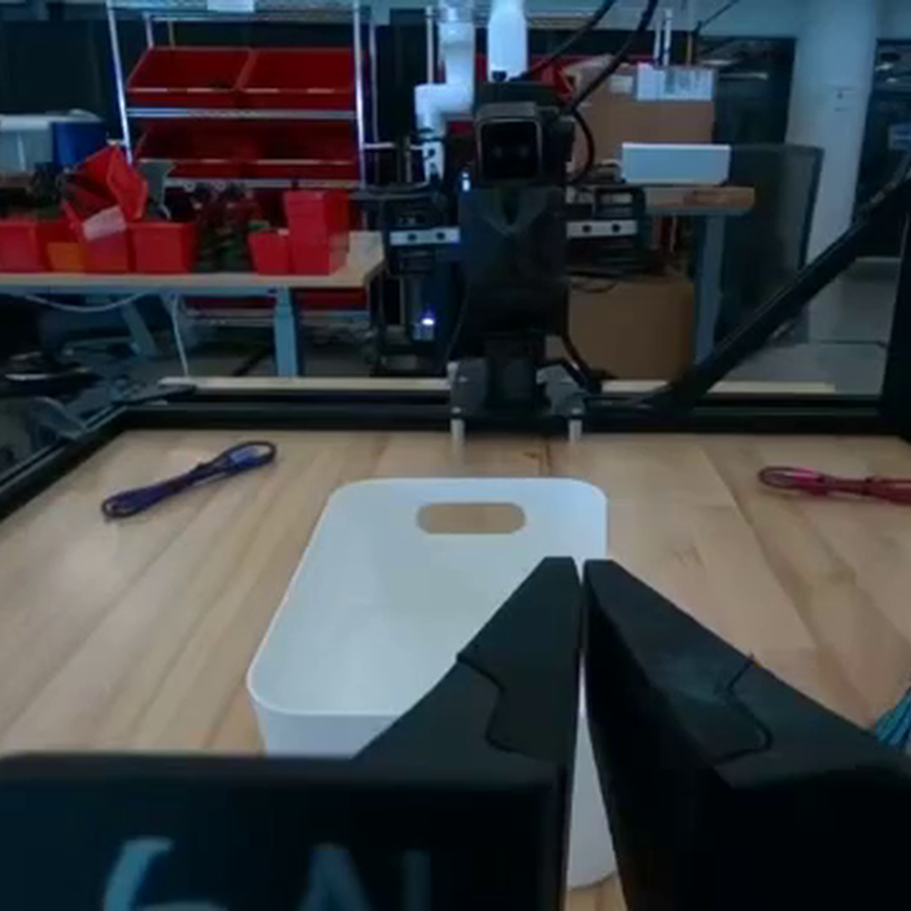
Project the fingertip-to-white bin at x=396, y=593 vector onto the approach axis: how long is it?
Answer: 297 mm
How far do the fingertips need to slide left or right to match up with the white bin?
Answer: left: 77 mm
